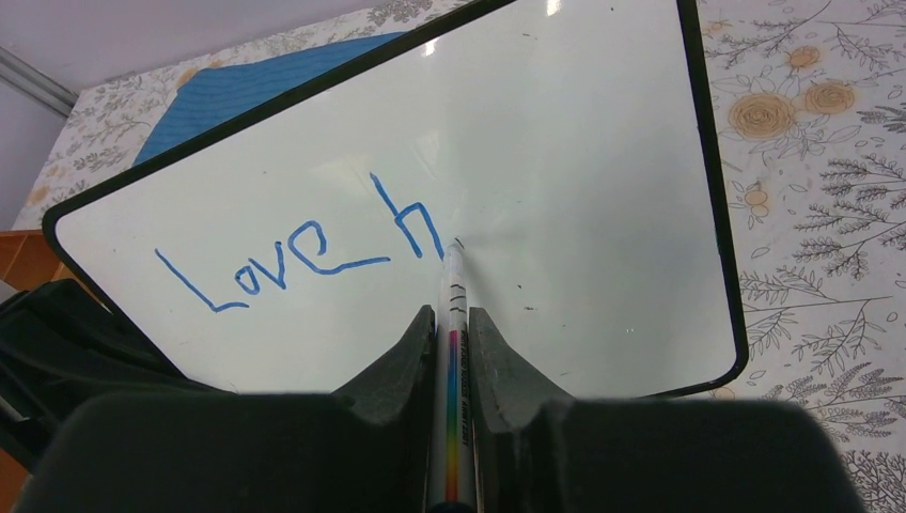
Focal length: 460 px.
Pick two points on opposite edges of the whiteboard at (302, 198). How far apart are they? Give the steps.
Physical size: about 28.6 cm
Endpoints: (77, 198), (709, 198)
Apparent size = 709 - 77 = 632 px
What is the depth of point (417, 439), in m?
0.074
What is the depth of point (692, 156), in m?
0.177
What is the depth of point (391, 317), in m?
0.228
